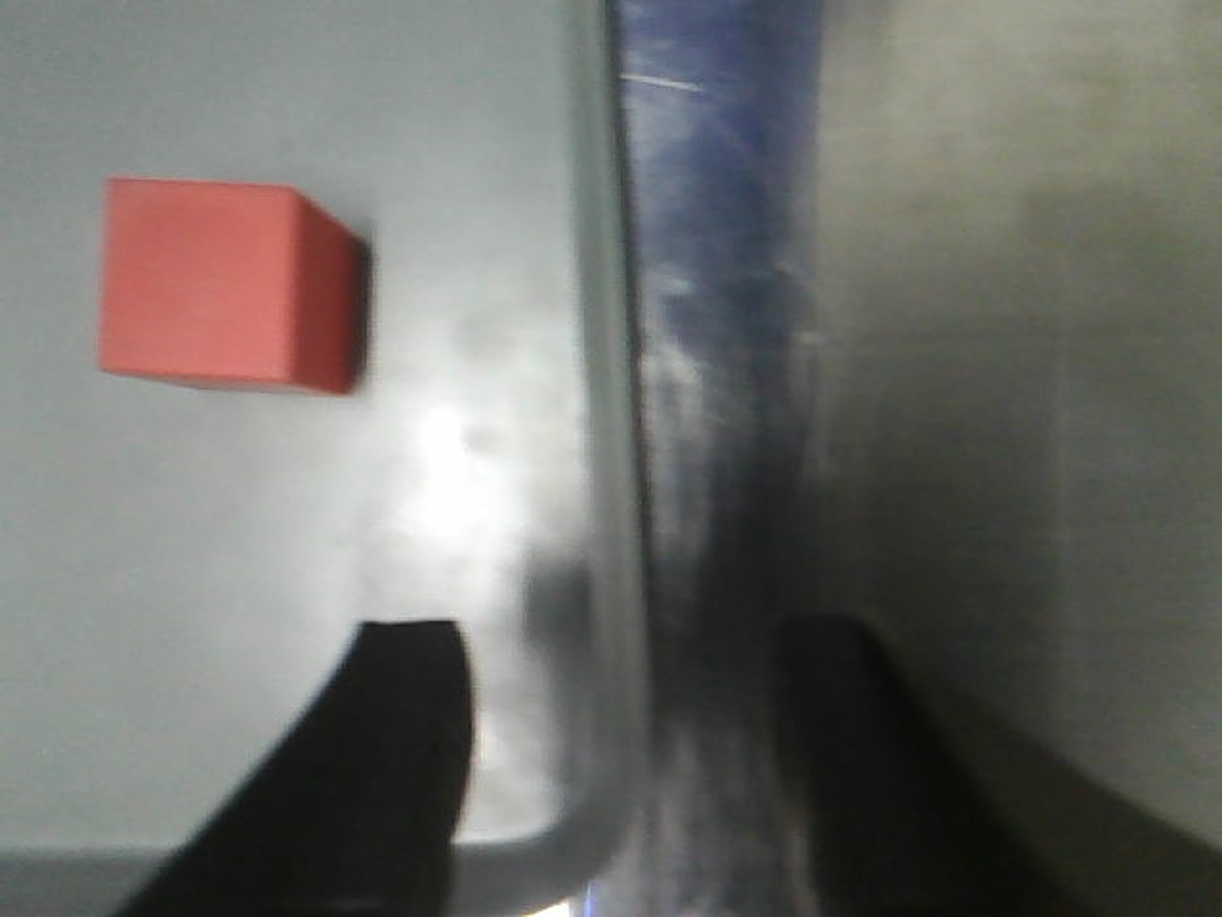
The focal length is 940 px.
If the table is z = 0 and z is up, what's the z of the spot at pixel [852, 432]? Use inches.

0.0 inches

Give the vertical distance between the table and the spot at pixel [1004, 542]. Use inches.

0.0 inches

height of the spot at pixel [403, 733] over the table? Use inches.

4.4 inches

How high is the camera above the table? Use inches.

7.9 inches

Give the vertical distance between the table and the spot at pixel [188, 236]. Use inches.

1.6 inches

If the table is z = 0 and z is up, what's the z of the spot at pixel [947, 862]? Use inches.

4.9 inches

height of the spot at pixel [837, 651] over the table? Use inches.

3.8 inches

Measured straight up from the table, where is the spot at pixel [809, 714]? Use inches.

4.1 inches

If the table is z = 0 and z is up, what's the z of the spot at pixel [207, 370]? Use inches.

1.5 inches

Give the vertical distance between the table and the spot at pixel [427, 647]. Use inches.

3.9 inches

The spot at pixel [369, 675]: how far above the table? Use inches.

4.1 inches

